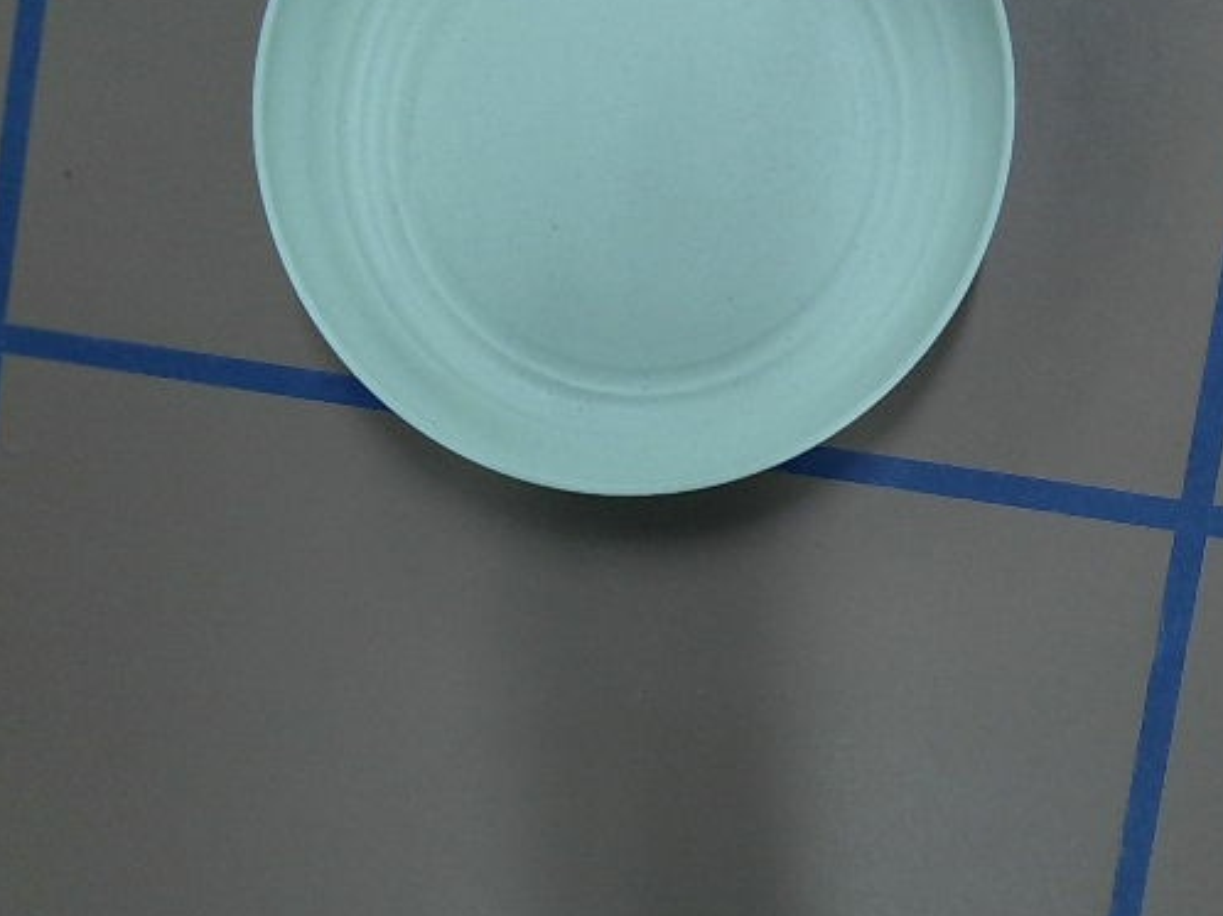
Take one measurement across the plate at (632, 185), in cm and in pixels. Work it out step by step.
Real span ≈ 22.2 cm
Opposite edges: (264, 198), (1000, 198)
Apparent span = 1000 - 264 = 736 px
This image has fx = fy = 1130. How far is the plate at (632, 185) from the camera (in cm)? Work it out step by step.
Distance = focal length · real span / apparent span = 1130 · 22.2 / 736 = 34.1 cm
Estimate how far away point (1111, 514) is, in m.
0.364
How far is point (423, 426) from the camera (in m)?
0.344
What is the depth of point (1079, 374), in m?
0.363
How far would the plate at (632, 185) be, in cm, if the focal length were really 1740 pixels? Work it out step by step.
Distance = focal length · real span / apparent span = 1740 · 22.2 / 736 = 52.5 cm
